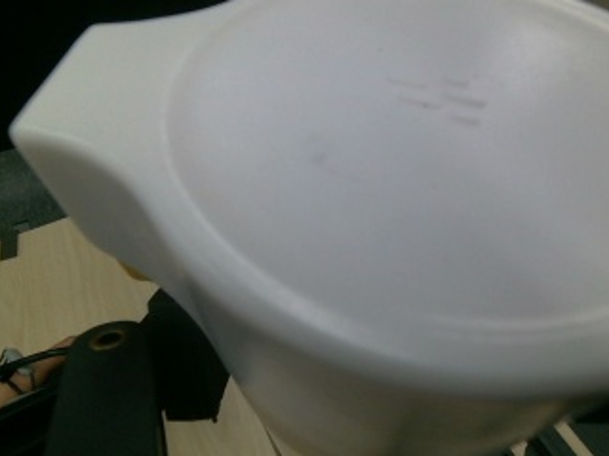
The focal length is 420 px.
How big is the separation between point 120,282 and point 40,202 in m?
1.220

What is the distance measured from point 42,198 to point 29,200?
4.1cm

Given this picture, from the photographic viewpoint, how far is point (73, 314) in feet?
1.654

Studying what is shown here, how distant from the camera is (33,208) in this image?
150.6cm

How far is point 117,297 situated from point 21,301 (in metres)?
0.107

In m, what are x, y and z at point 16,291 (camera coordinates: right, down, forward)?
(-0.345, 0.077, 0.522)

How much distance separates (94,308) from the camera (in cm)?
51.0

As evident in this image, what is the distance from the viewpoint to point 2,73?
123.1 centimetres

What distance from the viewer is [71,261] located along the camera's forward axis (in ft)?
1.799

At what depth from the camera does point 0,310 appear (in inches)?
19.92

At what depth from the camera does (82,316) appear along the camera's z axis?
0.503 meters

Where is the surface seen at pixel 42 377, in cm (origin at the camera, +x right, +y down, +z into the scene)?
(-22.4, 12.8, 37.2)

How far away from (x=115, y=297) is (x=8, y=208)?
1270 mm

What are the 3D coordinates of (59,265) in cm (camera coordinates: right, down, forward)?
(-30.7, 4.7, 54.4)

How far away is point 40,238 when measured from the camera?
0.569 metres

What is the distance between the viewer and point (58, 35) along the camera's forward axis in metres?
1.212
